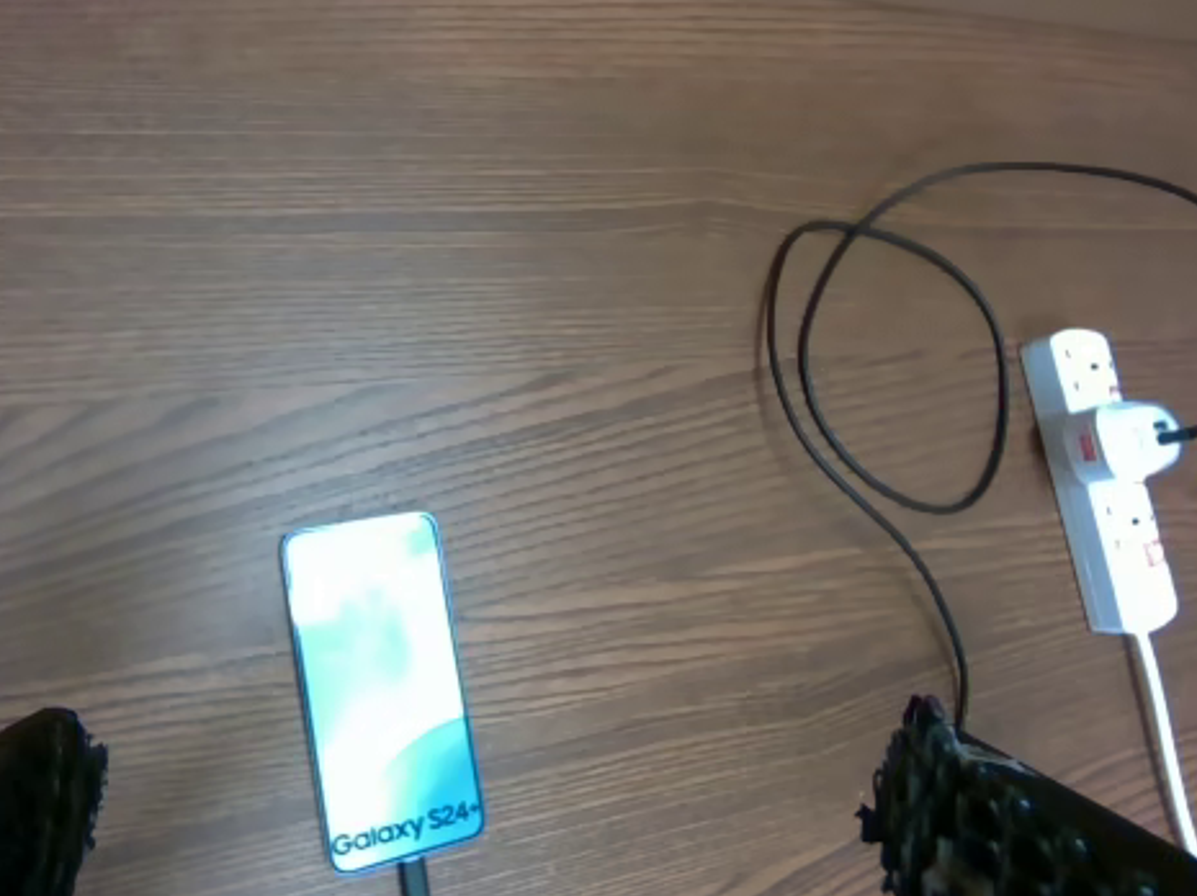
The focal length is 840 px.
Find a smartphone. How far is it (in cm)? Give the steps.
Location: (371, 614)
Opposite edges: (355, 520), (409, 856)
Size in the image = √((409 − 355)² + (856 − 520)²) = 340 px
Real size ≈ 15.9 cm
Distance = focal length × real size ÷ size in the image = 840 × 15.9 ÷ 340 = 39.3 cm
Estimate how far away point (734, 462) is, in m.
0.496
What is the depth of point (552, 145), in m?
0.490
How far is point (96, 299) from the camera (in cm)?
39.2
